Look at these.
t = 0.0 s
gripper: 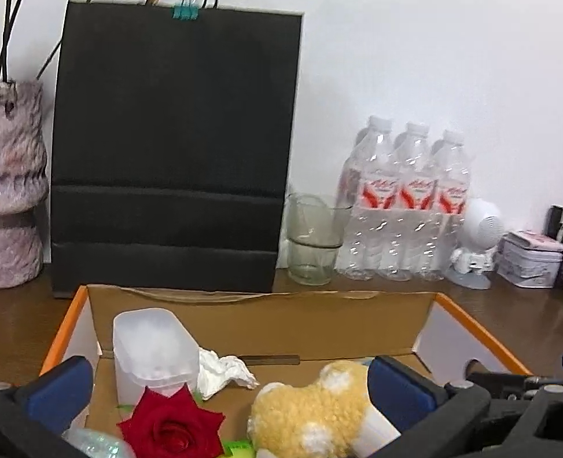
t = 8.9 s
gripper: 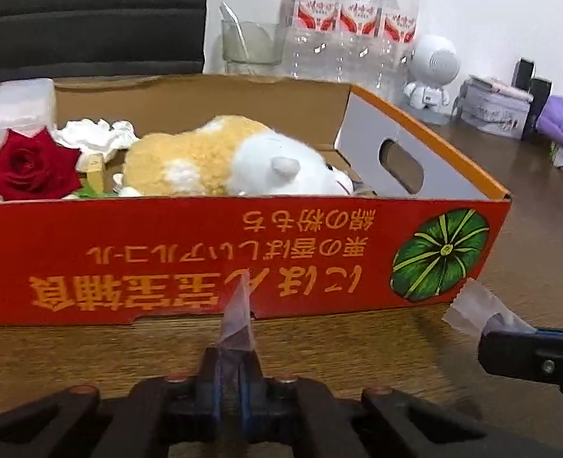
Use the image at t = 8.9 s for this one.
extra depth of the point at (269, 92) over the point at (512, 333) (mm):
216
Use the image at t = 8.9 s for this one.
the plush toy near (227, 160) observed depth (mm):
251
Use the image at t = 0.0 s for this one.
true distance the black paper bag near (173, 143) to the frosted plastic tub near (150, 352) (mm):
255
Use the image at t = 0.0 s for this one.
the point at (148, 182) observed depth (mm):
438
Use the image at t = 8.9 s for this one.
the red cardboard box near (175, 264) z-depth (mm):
178
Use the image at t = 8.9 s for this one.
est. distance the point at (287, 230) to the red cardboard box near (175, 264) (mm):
49
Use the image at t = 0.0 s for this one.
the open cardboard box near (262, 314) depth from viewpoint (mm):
369
